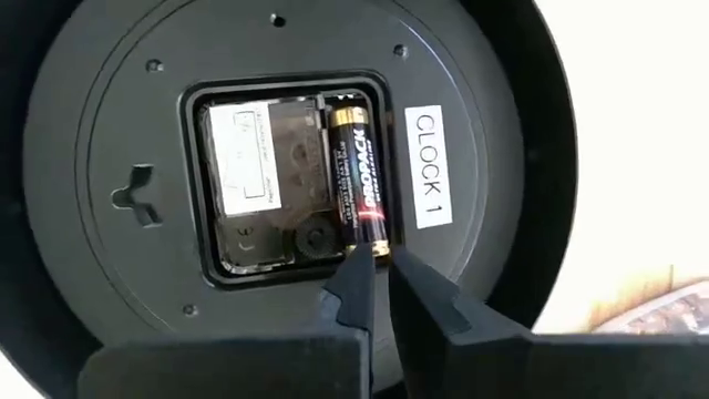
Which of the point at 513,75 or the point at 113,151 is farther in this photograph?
the point at 513,75

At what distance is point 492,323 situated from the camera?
0.062 metres

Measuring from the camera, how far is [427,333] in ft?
0.211

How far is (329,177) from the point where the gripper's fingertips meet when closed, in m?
0.038

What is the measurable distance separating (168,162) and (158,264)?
0.034 metres

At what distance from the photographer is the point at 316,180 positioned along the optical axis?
127 mm

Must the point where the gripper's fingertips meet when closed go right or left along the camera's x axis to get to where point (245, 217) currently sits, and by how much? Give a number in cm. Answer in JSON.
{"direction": "left", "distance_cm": 4.8}

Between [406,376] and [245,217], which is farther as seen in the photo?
[245,217]

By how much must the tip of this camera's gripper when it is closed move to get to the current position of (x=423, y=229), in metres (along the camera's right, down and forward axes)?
(0.015, -0.008, 0.024)

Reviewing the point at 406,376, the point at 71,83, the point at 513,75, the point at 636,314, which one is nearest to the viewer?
the point at 406,376

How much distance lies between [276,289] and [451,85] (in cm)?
9.9

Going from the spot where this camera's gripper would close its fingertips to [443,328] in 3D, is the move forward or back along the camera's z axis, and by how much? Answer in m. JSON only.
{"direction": "back", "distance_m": 0.049}

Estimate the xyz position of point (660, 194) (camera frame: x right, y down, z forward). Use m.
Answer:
(0.158, -0.003, 0.184)

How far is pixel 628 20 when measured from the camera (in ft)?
0.572

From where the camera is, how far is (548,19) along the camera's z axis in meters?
0.167

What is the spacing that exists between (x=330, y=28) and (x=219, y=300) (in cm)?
10.3

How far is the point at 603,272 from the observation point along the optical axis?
18.2cm

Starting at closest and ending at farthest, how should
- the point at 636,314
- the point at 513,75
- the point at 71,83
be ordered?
the point at 71,83, the point at 513,75, the point at 636,314

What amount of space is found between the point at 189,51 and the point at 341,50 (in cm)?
5.0

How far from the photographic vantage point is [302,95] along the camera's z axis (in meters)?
0.125

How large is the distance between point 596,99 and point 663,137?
0.043m

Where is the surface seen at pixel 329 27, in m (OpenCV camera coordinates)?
(-0.009, -0.061, 0.125)

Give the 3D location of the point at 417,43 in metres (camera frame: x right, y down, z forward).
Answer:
(0.023, -0.058, 0.133)

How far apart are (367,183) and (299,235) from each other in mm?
30

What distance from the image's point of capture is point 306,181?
0.416 ft

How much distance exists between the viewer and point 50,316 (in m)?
0.112

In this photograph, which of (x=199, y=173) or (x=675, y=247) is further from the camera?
(x=675, y=247)
